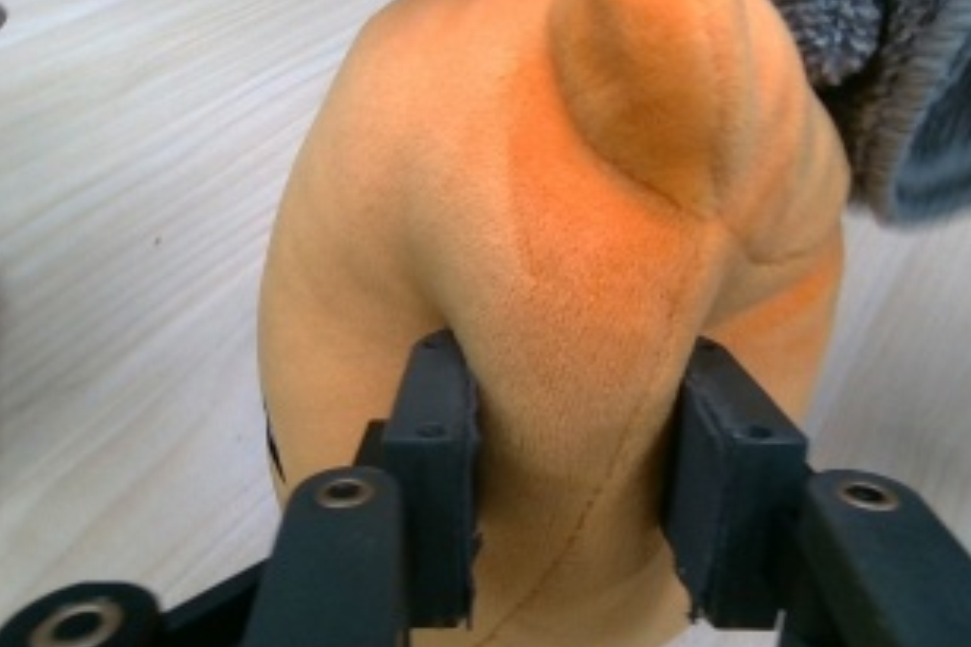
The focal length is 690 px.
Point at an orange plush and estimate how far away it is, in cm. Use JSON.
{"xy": [572, 172], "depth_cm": 8.2}
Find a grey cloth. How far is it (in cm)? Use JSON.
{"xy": [931, 74], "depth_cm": 10.8}
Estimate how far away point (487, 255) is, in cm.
8.4
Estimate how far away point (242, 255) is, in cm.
23.8
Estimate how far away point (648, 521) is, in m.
0.10
